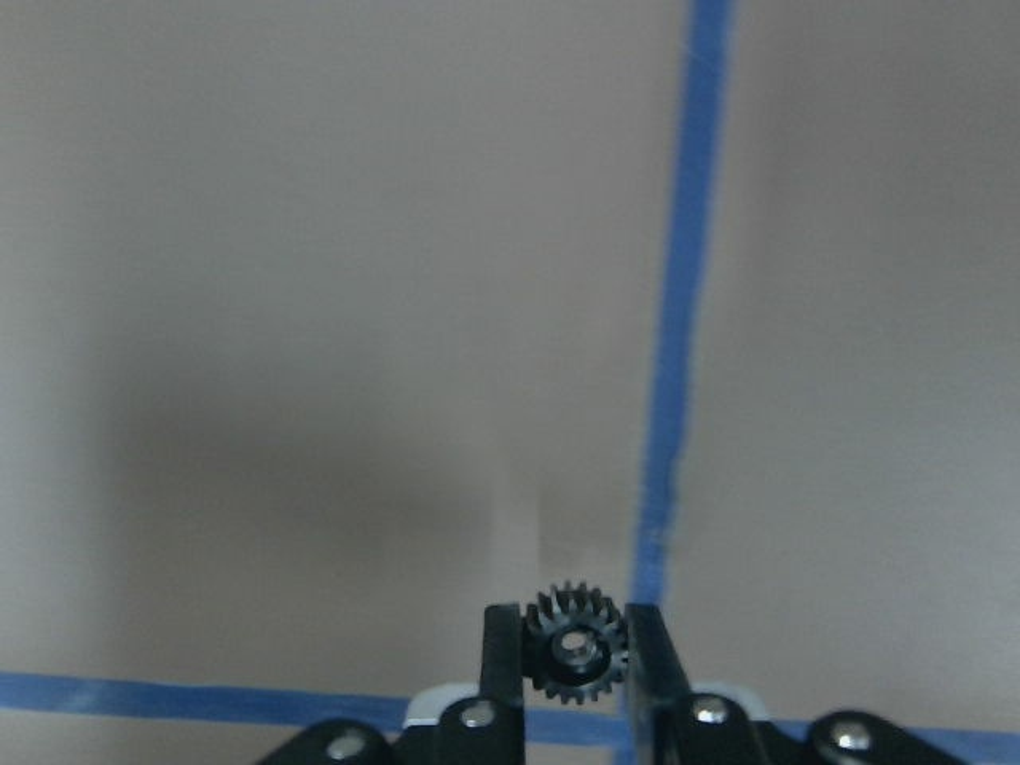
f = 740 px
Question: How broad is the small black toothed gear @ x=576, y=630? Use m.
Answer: 0.019m

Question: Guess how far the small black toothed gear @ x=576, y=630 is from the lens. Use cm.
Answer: 14.6cm

